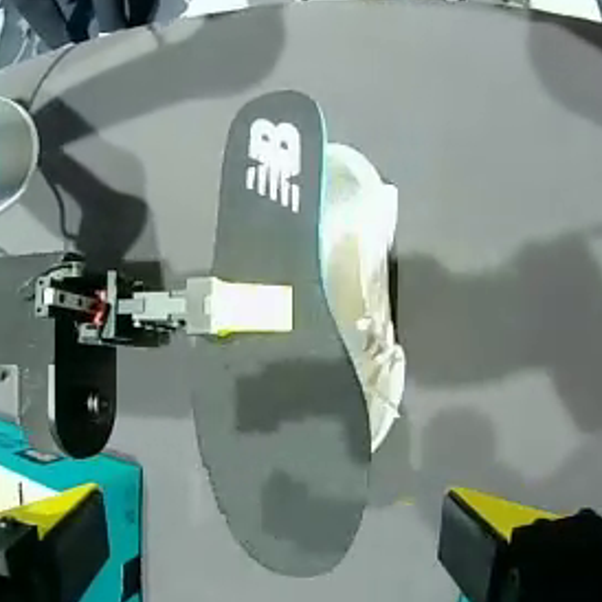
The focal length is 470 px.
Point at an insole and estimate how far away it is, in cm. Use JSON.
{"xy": [277, 400], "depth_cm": 22.7}
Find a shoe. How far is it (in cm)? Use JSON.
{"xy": [357, 220], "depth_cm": 40.1}
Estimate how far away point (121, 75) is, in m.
0.563
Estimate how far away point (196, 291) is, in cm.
21.5
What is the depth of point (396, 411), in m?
0.449
